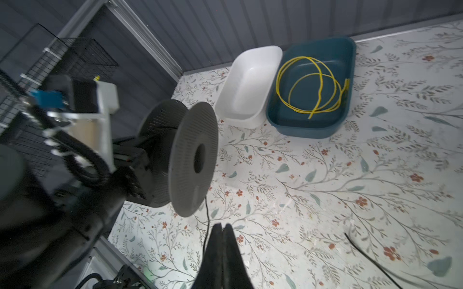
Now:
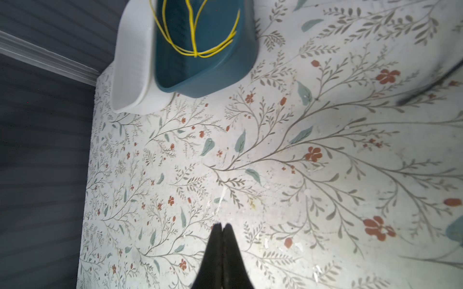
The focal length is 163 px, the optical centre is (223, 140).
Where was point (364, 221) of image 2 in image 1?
[384, 247]
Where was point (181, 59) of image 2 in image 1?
[278, 104]
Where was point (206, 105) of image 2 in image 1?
[288, 141]
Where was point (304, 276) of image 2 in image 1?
[338, 268]
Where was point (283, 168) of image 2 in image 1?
[339, 202]
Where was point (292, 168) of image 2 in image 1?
[345, 204]
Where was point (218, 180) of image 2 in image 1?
[286, 193]
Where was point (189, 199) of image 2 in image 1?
[257, 196]
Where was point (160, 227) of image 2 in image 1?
[223, 207]
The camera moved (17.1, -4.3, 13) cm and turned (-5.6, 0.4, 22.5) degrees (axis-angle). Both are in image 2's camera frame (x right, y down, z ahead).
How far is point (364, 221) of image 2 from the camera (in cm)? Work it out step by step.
In image 1: (384, 247)
Lens distortion: small, but non-square pixels can throw off triangulation
Depth ≈ 14.4 cm
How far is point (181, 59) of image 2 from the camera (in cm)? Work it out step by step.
In image 1: (278, 104)
Lens distortion: small, but non-square pixels can throw off triangulation
Depth ≈ 30.2 cm
